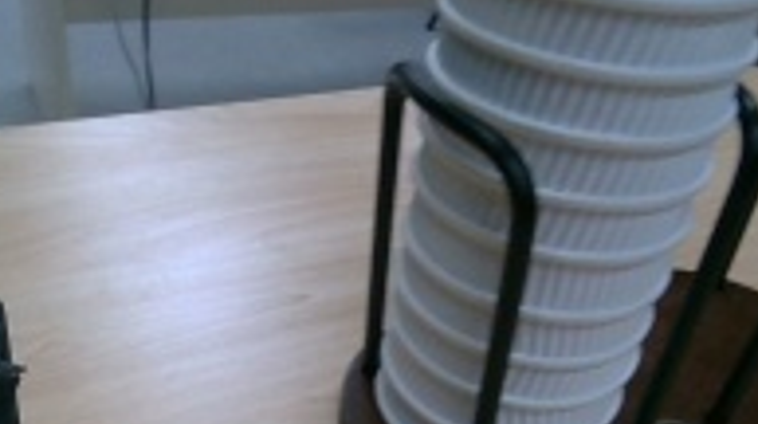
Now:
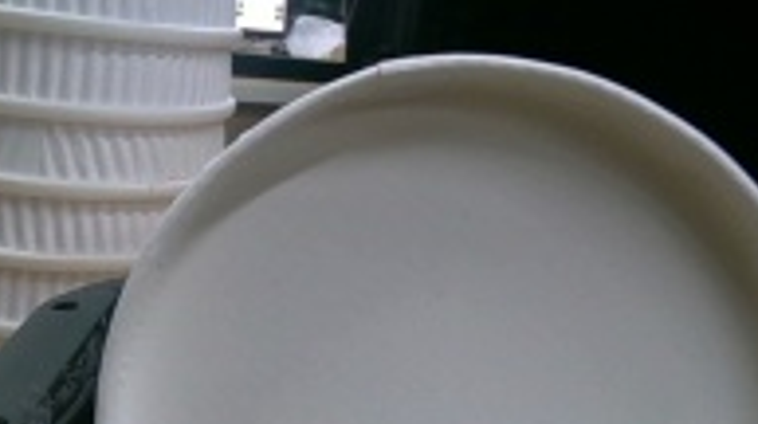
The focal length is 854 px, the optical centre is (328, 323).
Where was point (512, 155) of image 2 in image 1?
out of view
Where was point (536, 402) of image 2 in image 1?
out of view
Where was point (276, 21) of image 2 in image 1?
out of view
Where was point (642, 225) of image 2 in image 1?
out of view
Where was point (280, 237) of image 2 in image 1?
out of view
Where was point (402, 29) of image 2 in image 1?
out of view
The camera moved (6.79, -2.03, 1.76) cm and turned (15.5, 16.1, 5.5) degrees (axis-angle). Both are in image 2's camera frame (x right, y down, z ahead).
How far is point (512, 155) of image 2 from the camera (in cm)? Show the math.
Same point in image 1: out of view, so can't triangulate
Depth ~ 8.4 cm
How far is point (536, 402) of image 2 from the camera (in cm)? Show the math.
Same point in image 1: out of view, so can't triangulate
Depth ~ 8.5 cm
